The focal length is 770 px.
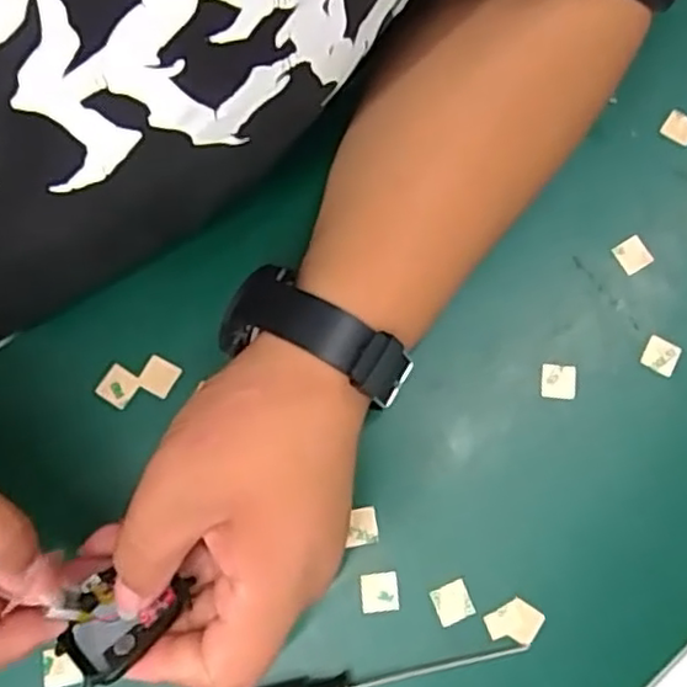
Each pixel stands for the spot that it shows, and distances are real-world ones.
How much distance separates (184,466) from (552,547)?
16.9cm

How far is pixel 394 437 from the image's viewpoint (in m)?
0.348

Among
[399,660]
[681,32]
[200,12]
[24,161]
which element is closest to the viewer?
[200,12]

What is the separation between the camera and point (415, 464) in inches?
13.62

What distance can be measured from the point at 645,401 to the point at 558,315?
0.057 m

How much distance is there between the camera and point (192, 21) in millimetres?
210

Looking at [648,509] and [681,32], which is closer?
[648,509]

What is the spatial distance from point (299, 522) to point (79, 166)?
0.456 ft

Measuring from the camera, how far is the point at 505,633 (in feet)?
1.072

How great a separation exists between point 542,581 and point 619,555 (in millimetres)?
37

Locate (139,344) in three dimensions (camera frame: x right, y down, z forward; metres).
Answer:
(-0.092, 0.000, 0.364)

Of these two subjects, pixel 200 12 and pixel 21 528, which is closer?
pixel 200 12

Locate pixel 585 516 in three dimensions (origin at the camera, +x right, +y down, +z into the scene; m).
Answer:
(0.109, 0.078, 0.338)

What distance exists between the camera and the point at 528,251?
1.175 ft

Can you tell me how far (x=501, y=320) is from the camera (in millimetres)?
353

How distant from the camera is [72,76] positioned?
222 millimetres

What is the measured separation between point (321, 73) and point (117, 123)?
2.60 inches

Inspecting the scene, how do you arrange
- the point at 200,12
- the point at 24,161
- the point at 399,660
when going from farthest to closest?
the point at 399,660 → the point at 24,161 → the point at 200,12

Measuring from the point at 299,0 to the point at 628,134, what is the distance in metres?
0.219

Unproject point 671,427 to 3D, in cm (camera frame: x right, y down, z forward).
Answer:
(15.2, 3.9, 34.1)

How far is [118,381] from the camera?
1.183ft

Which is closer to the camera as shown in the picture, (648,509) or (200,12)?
(200,12)

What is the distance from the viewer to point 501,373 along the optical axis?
350 mm
